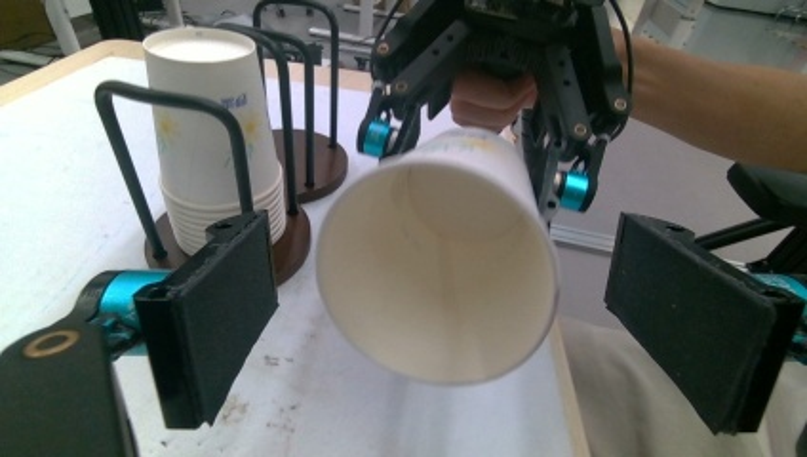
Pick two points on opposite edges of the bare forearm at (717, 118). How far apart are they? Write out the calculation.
Actual size ≈ 6.4 cm
Endpoints: (710, 151), (729, 65)
Size in the image = √((729 − 710)² + (151 − 65)²) = 88 px
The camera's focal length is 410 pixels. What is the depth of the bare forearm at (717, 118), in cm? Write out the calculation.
Depth = focal length × actual size ÷ size in the image = 410 × 6.4 ÷ 88 = 29.8 cm
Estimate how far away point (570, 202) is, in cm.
16.7
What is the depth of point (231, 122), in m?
0.187
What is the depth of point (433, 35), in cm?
19.4
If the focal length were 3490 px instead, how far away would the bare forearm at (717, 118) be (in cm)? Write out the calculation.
Depth = focal length × actual size ÷ size in the image = 3490 × 6.4 ÷ 88 = 253.8 cm
